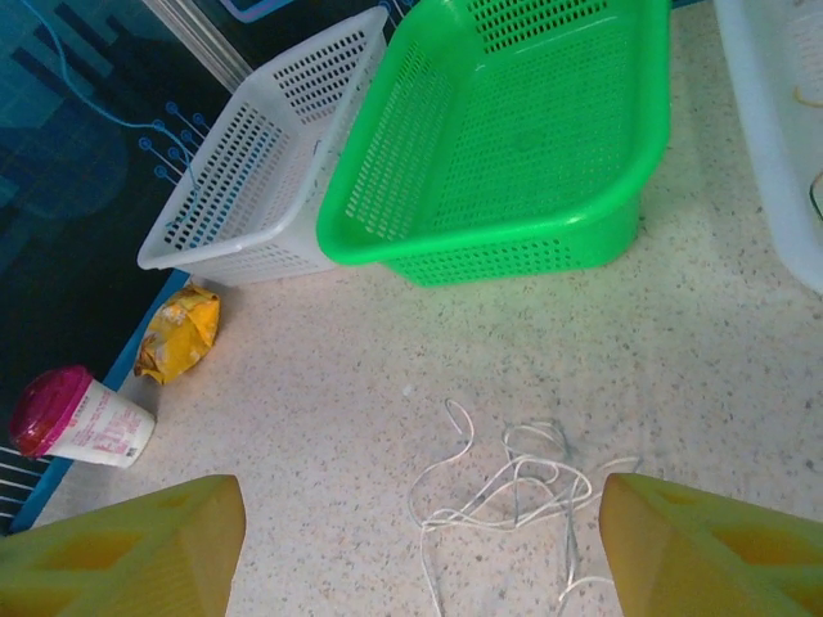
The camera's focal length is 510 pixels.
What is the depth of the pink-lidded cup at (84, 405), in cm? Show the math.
True span ≈ 9.0 cm
Endpoints: (78, 459), (88, 371)
Span in pixels = √((88 - 78)² + (459 - 371)²) = 89 px
Distance = focal length × true span / span in pixels = 510 × 9.0 / 89 = 51.6 cm
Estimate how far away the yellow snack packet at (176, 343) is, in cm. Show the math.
True span ≈ 11.7 cm
Endpoints: (160, 382), (200, 287)
Span in pixels = √((200 - 160)² + (382 - 287)²) = 103 px
Distance = focal length × true span / span in pixels = 510 × 11.7 / 103 = 57.9 cm
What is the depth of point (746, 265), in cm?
31.0
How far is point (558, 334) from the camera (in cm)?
35.5
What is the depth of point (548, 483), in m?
0.30
